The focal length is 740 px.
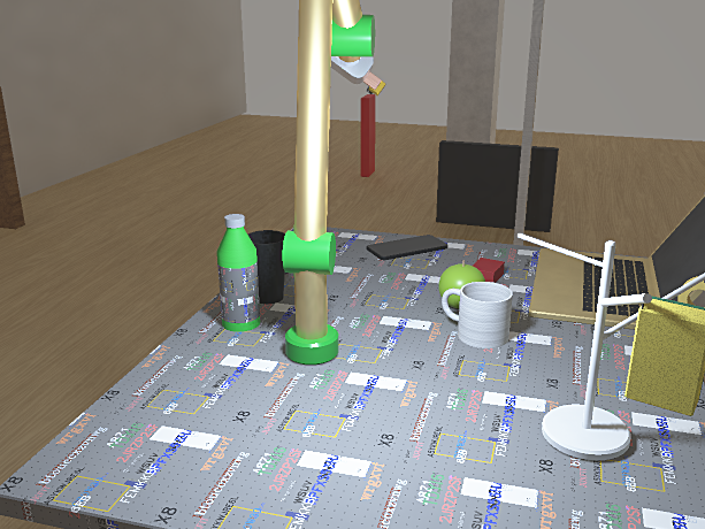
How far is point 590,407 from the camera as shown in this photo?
0.89m

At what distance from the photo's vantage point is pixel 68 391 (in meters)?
2.16

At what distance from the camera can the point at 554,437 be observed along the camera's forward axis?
887 mm

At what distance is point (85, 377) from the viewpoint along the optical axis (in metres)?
2.23

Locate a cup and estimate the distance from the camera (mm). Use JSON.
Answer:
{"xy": [269, 265], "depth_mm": 1246}

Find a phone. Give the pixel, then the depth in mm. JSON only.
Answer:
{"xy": [406, 247], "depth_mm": 1512}

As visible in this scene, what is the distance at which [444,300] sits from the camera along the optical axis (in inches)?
46.50

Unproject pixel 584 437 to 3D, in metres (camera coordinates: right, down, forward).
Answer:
(0.281, 0.210, 0.886)

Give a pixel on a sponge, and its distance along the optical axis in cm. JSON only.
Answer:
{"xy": [669, 354], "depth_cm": 71.6}

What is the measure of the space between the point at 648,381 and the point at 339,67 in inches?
28.61

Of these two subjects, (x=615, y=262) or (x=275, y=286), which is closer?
(x=275, y=286)

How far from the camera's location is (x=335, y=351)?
1093 millimetres

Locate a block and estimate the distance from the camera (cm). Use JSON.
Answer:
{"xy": [490, 268], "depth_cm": 135.8}

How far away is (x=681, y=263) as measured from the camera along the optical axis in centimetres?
125.7

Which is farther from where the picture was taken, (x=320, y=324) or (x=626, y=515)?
(x=320, y=324)

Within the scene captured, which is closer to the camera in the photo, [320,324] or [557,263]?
[320,324]

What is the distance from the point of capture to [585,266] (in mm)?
1405

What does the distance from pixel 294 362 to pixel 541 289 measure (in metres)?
0.48

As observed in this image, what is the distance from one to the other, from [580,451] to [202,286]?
2.17 m

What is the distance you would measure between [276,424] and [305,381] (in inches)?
4.36

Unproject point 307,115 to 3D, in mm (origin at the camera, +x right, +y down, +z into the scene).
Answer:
(-61, -203, 1008)
